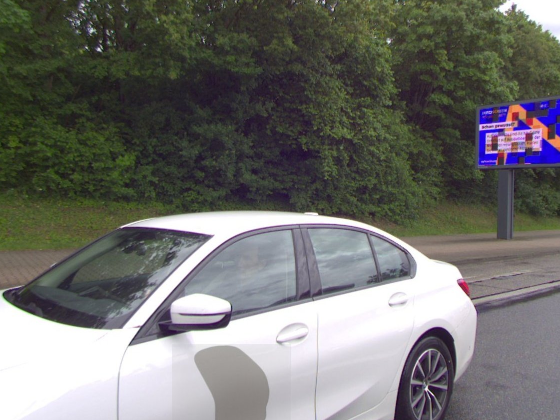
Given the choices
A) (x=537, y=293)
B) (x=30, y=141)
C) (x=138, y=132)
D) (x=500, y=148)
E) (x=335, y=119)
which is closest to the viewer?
(x=537, y=293)

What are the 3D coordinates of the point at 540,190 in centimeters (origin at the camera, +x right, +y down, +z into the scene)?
(1822, -136, 3483)

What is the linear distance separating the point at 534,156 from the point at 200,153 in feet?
45.0

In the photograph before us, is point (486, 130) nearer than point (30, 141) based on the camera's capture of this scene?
No

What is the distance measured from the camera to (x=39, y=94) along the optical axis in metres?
14.8

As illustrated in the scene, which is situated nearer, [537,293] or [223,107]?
[537,293]

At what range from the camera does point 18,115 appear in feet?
49.6

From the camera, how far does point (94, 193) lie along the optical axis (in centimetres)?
1625

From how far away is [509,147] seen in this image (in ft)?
70.1

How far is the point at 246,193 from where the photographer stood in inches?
775

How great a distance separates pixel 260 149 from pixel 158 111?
3.92 meters

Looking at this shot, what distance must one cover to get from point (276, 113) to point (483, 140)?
1018 centimetres

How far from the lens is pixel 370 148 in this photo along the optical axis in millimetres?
19442

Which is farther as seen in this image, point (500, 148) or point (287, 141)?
point (500, 148)

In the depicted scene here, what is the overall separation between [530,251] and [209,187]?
10851 millimetres

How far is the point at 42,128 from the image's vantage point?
49.8ft

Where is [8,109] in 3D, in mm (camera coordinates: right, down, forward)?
(-7993, -2864, 14497)

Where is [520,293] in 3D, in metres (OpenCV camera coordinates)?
(4.17, 1.39, 8.65)

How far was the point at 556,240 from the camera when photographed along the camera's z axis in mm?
21065

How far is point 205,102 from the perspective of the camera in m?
19.6

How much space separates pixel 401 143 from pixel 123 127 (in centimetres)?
1248

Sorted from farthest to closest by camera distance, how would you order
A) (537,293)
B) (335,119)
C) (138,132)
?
(335,119) > (138,132) > (537,293)

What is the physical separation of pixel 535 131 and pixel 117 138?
653 inches
